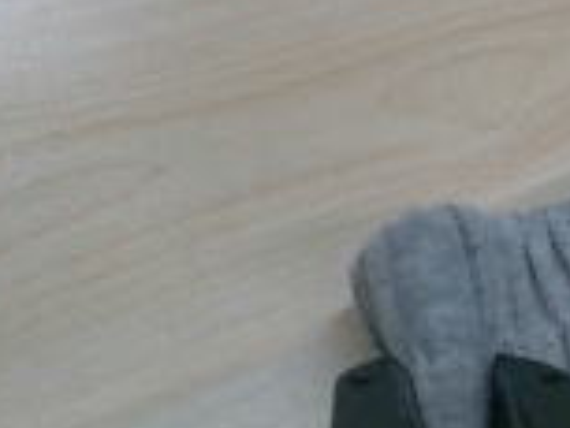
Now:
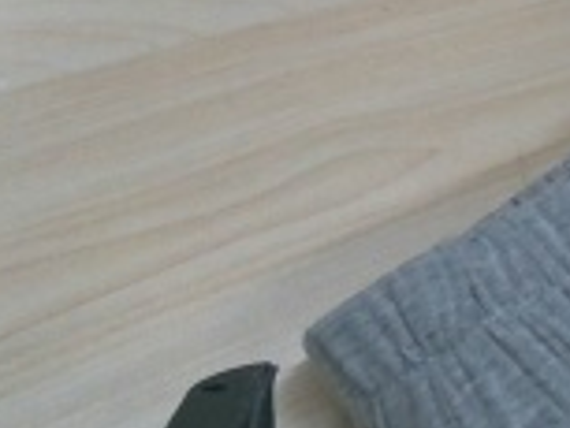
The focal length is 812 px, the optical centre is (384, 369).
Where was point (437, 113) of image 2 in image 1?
out of view
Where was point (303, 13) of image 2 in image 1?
out of view
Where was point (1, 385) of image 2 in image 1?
out of view
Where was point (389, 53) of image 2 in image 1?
out of view
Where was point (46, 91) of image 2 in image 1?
out of view
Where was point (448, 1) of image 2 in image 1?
out of view
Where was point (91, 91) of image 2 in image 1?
out of view
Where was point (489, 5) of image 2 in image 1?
out of view
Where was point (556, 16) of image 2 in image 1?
out of view
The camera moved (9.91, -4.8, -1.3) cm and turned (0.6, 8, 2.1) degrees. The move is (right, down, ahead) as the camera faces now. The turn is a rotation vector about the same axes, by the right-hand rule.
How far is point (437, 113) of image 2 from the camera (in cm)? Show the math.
Match in image 1: out of view, so can't triangulate
Depth by eye ≈ 22.1 cm
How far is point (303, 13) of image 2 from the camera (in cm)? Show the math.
Match in image 1: out of view, so can't triangulate
Depth by eye ≈ 22.1 cm
